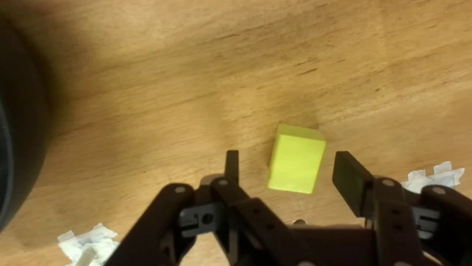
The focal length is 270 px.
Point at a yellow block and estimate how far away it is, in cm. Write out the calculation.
Location: (297, 160)
Opposite edges: (290, 191), (303, 128)
Size in pixels = √((303 − 290)² + (191 − 128)²) = 64 px
Real size ≈ 4.0 cm
Distance from the camera = focal length × real size ÷ size in pixels = 270 × 4.0 ÷ 64 = 16.9 cm
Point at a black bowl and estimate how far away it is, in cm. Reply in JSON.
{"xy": [21, 111], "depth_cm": 11.7}
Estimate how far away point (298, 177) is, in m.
0.161
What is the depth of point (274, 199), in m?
0.198
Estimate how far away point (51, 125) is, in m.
0.174
